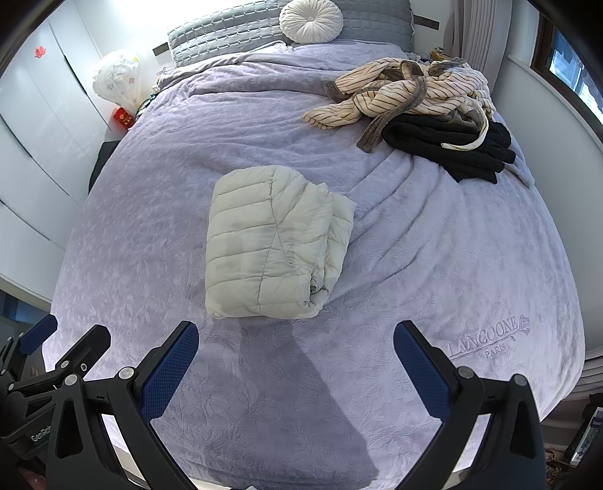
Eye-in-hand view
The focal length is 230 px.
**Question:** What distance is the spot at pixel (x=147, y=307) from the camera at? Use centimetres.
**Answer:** The spot at pixel (x=147, y=307) sits about 44.5 centimetres away.

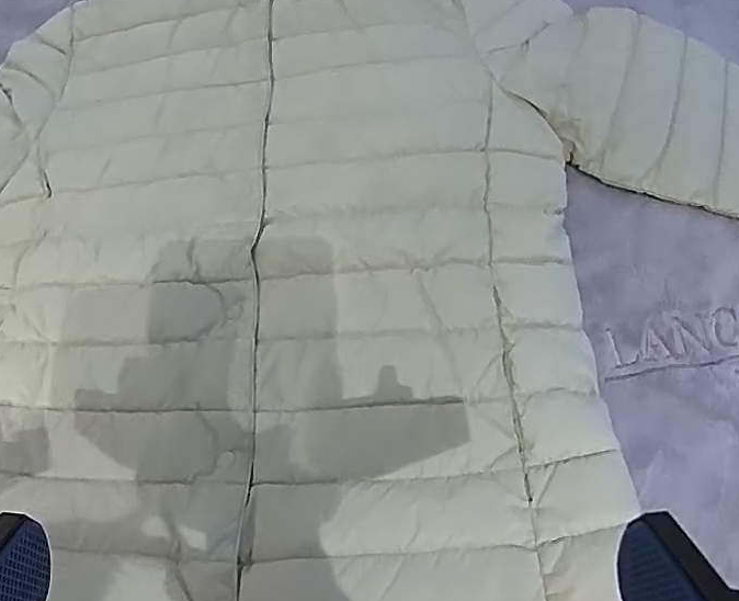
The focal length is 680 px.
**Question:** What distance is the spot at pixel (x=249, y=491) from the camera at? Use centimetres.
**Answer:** The spot at pixel (x=249, y=491) sits about 34.2 centimetres away.

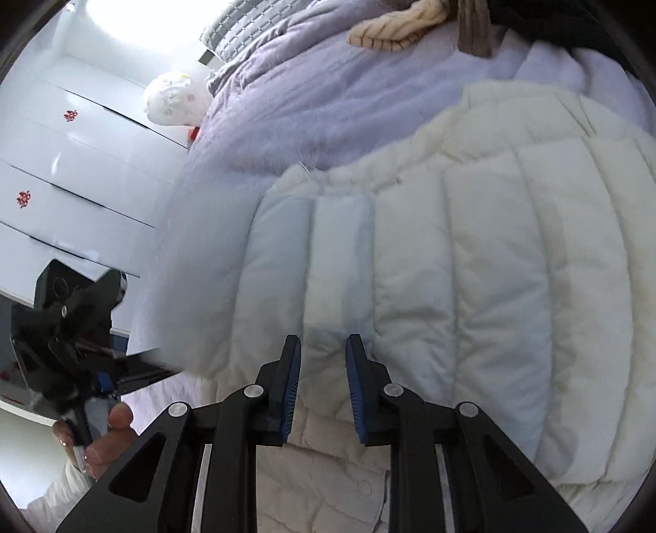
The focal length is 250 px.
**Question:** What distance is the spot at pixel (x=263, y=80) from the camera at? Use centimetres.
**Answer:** The spot at pixel (x=263, y=80) sits about 67.9 centimetres away.

